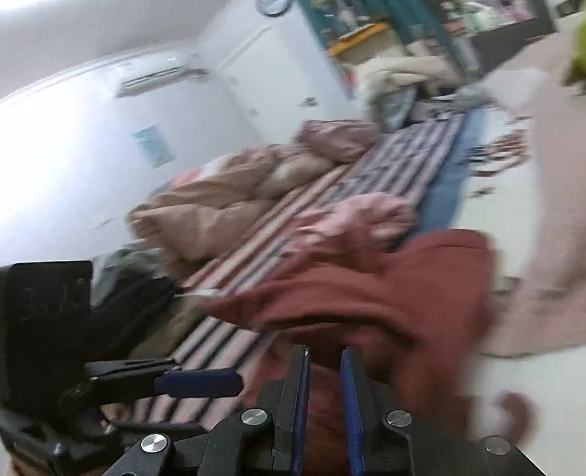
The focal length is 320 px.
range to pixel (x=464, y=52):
2.31 m.
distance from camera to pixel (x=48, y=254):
1.97 m.
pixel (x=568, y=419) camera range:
0.10 m.
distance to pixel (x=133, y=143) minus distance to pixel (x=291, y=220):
1.84 m.
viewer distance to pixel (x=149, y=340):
0.50 m.
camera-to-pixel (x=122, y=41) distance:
2.60 m.
